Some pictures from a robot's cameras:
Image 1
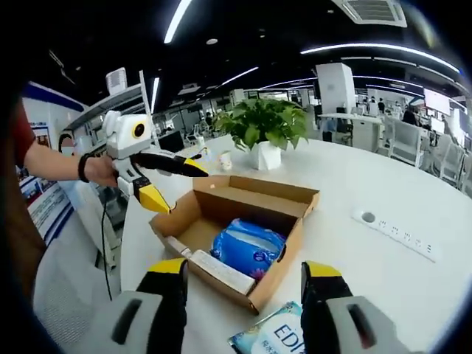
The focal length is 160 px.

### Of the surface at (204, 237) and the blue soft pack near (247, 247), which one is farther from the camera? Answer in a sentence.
Of the two, the blue soft pack near (247, 247) and the surface at (204, 237), the farther is the surface at (204, 237).

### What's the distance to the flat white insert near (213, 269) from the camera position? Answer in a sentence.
The camera is separated from the flat white insert near (213, 269) by 208 mm.

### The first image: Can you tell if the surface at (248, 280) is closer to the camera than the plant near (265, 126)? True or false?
true

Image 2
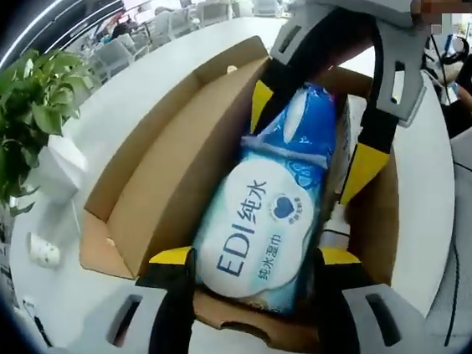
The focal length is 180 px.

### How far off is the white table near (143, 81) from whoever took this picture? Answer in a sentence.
From the viewpoint of this photo, the white table near (143, 81) is 436 mm away.

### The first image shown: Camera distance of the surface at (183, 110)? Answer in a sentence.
The surface at (183, 110) has a depth from the camera of 5209 mm.

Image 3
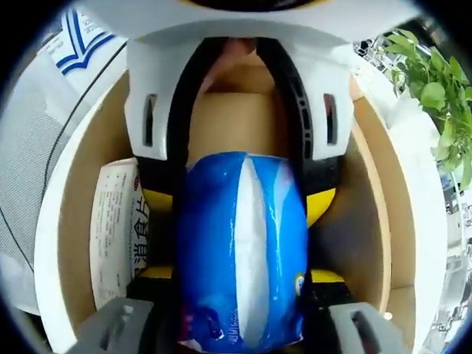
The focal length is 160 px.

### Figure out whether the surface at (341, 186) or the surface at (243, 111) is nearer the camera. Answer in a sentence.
Comparing the surface at (243, 111) and the surface at (341, 186), the smaller distance from the camera belongs to the surface at (341, 186).

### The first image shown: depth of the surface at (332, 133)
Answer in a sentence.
The surface at (332, 133) sits 3460 mm from the camera.

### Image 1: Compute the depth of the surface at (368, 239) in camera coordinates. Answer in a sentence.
The surface at (368, 239) has a depth from the camera of 242 mm.

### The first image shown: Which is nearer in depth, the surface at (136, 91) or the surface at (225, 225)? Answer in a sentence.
The nearer to the camera, of the surface at (136, 91) and the surface at (225, 225), is the surface at (225, 225).

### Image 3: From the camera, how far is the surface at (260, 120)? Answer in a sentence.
Measured from the camera, the surface at (260, 120) is 182 mm away.

